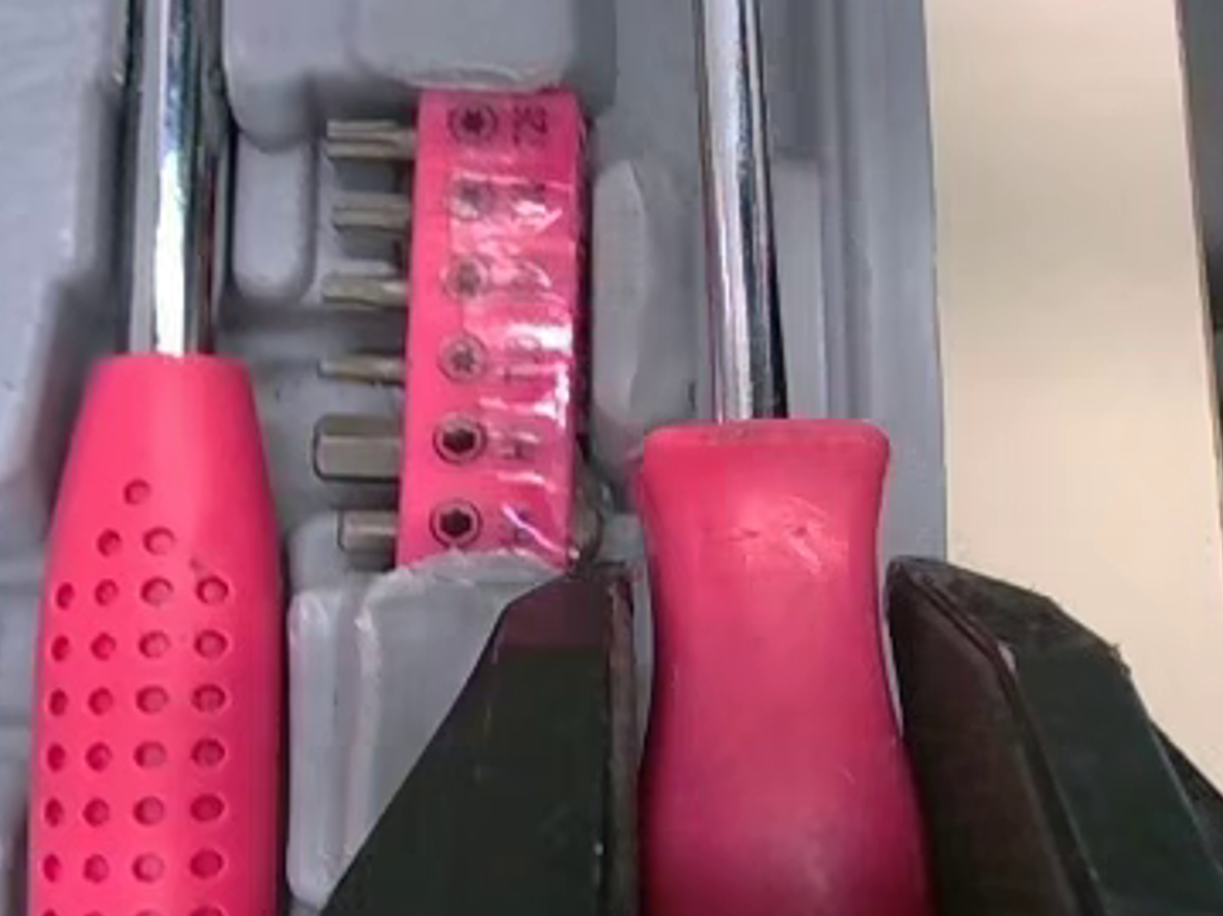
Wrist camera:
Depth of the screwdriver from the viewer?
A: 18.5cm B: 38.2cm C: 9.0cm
C: 9.0cm
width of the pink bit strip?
1.6cm.
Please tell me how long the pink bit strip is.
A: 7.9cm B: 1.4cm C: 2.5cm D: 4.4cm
D: 4.4cm
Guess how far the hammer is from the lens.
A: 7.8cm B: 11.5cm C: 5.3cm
B: 11.5cm
